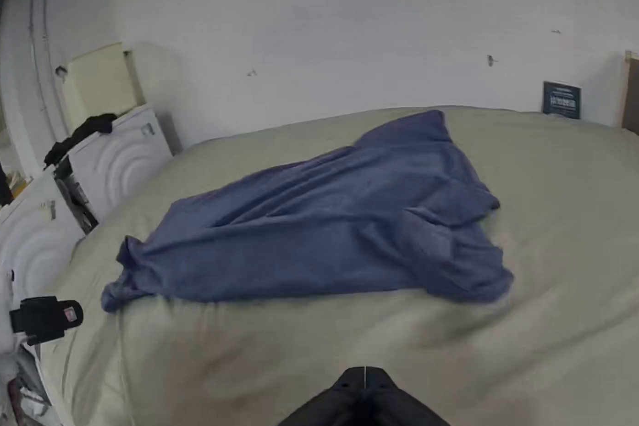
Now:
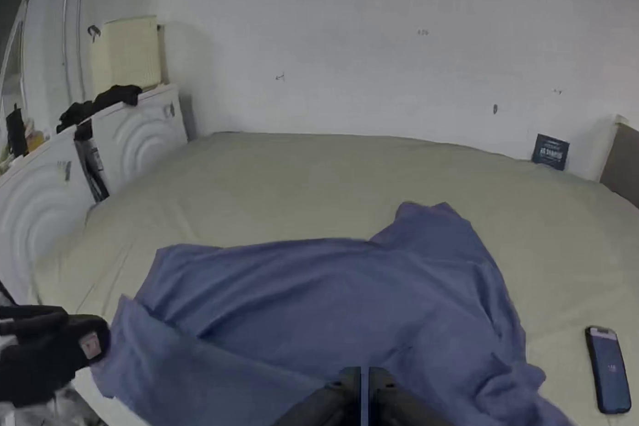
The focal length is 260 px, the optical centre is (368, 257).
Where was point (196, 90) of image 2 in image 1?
[174, 106]
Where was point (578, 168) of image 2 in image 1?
[595, 114]
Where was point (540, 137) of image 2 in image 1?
[547, 85]
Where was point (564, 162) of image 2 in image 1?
[579, 109]
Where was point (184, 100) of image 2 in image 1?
[162, 118]
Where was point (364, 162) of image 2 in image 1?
[342, 138]
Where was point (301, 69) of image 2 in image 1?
[270, 60]
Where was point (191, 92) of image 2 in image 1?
[169, 110]
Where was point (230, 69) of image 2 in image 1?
[201, 76]
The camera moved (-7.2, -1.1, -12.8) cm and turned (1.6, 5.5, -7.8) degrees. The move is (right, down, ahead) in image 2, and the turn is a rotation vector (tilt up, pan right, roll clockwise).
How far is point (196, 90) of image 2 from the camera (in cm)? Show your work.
In image 1: (174, 106)
Lens distortion: too large to triangulate
Depth by eye ≈ 106.0 cm
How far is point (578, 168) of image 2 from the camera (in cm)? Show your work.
In image 1: (595, 114)
Lens distortion: too large to triangulate
Depth by eye ≈ 92.8 cm
